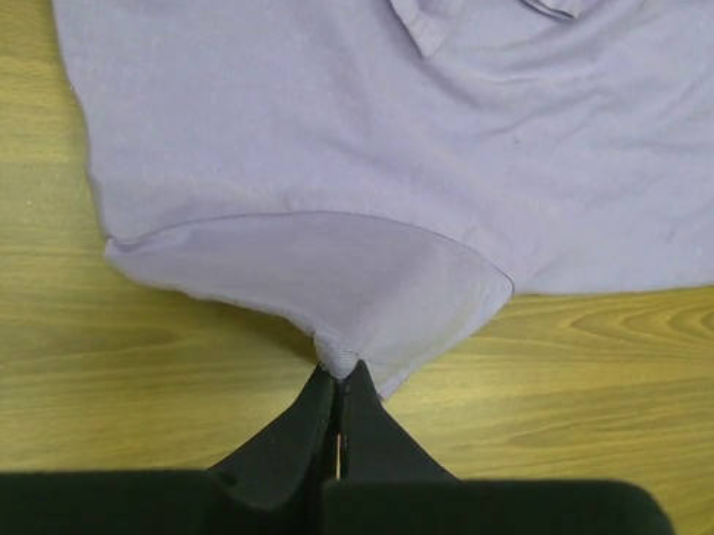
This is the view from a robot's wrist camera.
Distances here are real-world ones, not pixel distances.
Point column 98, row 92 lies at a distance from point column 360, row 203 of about 14 cm.
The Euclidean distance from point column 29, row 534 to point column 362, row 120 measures 29 cm.
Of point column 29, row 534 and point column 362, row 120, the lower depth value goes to point column 29, row 534.
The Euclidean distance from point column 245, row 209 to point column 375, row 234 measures 7 cm.
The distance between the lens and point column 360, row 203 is 31 cm.
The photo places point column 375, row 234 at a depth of 30 cm.
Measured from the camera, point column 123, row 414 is 27 cm away.
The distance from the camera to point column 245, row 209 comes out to 29 cm.
